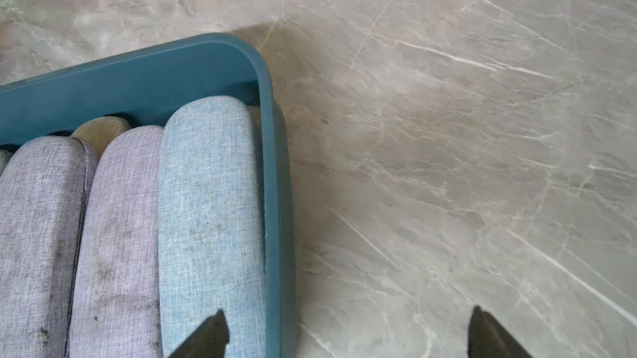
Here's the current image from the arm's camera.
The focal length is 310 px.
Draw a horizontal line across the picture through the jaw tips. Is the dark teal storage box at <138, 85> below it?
No.

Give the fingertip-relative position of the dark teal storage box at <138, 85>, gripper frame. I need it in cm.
It needs 16.3 cm left, 2.6 cm up and 18.1 cm forward.

